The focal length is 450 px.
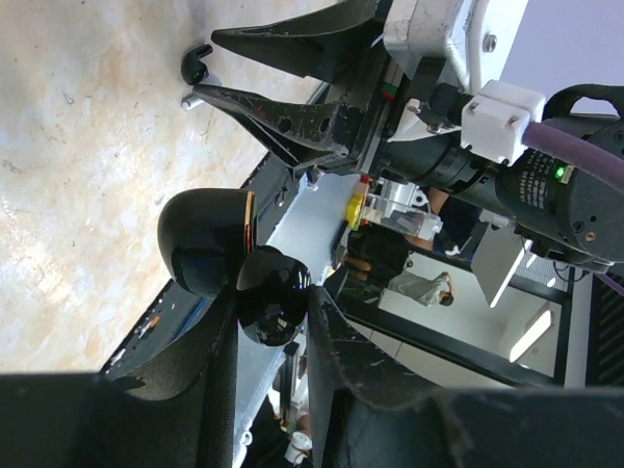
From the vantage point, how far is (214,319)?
0.112m

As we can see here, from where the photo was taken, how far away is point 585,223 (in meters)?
0.186

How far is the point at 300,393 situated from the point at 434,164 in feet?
3.057

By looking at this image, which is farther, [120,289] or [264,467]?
[264,467]

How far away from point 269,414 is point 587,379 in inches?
163.42

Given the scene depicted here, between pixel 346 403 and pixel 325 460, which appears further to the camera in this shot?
pixel 325 460

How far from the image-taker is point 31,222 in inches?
7.62

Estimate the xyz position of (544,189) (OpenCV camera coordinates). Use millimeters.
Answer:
(97, -19, 197)

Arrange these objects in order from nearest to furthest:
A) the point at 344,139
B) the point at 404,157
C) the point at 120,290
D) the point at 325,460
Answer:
the point at 325,460, the point at 344,139, the point at 404,157, the point at 120,290

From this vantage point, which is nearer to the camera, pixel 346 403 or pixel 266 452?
pixel 346 403

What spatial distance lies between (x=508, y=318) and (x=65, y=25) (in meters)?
4.967

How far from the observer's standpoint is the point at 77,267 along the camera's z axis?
0.234 metres

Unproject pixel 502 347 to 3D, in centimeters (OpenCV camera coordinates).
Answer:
(179.5, 107.9, 438.7)

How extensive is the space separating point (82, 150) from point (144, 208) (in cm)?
7.2

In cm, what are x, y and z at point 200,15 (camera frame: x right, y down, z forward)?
(-6.6, -12.9, 26.1)

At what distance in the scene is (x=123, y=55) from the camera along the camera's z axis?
0.213 m

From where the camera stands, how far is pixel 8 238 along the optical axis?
0.185m

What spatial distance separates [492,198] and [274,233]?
328 mm

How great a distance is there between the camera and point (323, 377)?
94 millimetres

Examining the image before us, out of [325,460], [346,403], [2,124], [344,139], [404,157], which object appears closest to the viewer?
[346,403]

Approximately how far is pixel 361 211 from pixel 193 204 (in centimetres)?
97.6

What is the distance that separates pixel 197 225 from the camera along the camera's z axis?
0.128 metres

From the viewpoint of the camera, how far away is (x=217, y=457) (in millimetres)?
81
